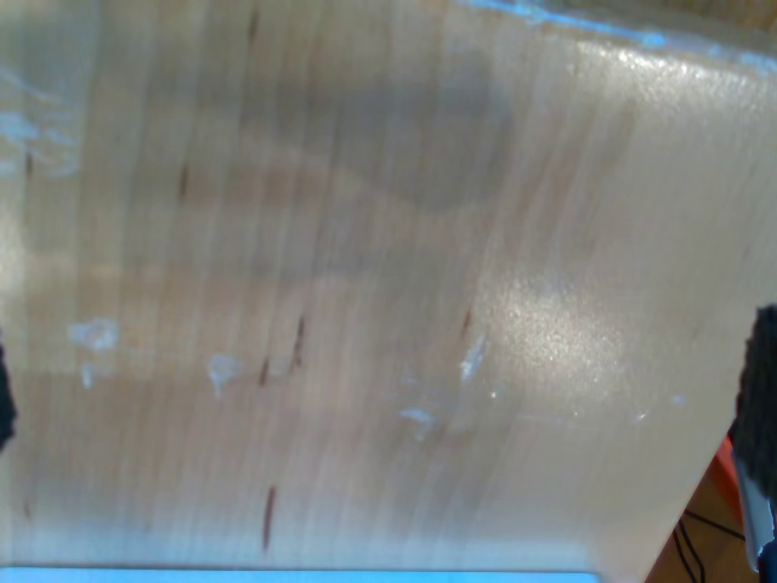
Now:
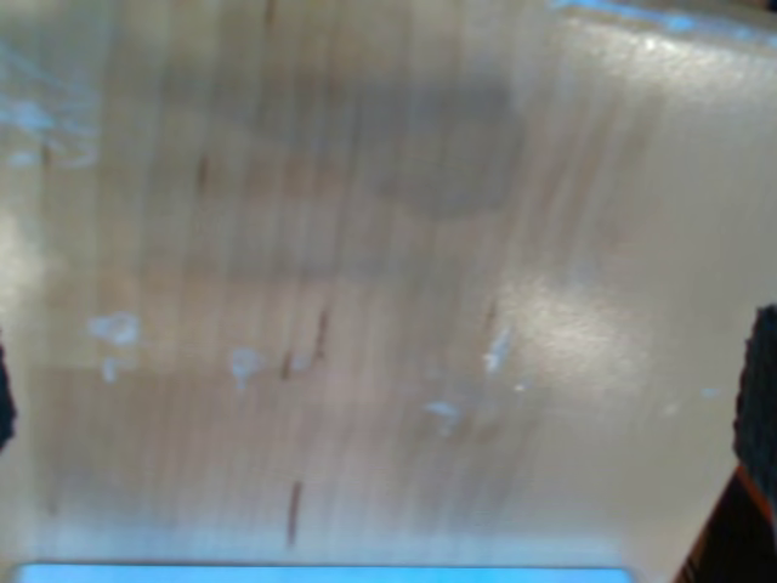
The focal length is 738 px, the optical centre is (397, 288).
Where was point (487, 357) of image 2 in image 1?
[462, 364]
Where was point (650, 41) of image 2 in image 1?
[624, 57]
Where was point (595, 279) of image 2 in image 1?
[570, 287]
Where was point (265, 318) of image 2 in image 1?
[243, 322]
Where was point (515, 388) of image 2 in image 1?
[489, 395]
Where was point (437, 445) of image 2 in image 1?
[412, 451]
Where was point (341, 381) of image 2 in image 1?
[318, 387]
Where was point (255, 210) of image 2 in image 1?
[236, 213]
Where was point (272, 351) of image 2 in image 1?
[249, 355]
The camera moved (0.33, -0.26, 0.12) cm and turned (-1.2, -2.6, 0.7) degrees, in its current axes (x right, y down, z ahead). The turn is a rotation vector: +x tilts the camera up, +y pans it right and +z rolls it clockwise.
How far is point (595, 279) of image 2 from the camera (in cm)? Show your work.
In image 1: (570, 287)
Lens distortion: small
Corrected for the turn = (570, 287) rotated by (1.2, 2.6, -0.7) degrees = (606, 269)
Shift in x = 606 - 595 = 11 px
Pixels from centre = 606 - 397 = 209 px
Depth = (focal length · move right - pixels from centre · move ahead) / shift = (738 · 0.33 - 209 · 0.12) / 11 = (243.54 - 25.08) / 11 = 218.46 / 11 = 19.9 cm
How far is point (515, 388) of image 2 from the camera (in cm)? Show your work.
In image 1: (489, 395)
Lens distortion: small
Corrected for the turn = (489, 395) rotated by (1.2, 2.6, -0.7) degrees = (524, 379)
Shift in x = 524 - 515 = 9 px, too small to triangulate
Depth ≈ 20.6 cm
